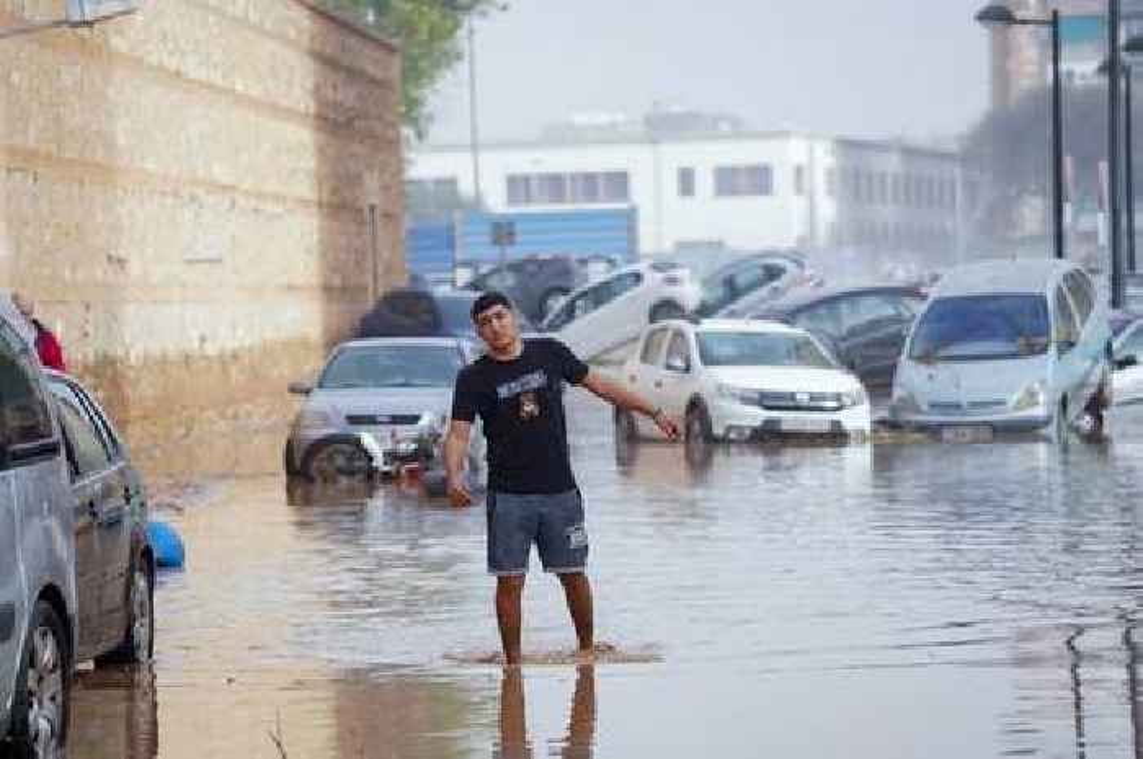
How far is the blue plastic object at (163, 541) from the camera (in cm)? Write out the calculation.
Edges: (160, 520), (174, 570)
True span ~ 34.2 cm
Span in the image = sqrt((174 - 160)**2 + (570 - 520)**2) = 52 px
Focal length ~ 3790 px
Depth = focal length * true span / span in the image = 3790 * 34.2 / 52 = 2492.7 cm
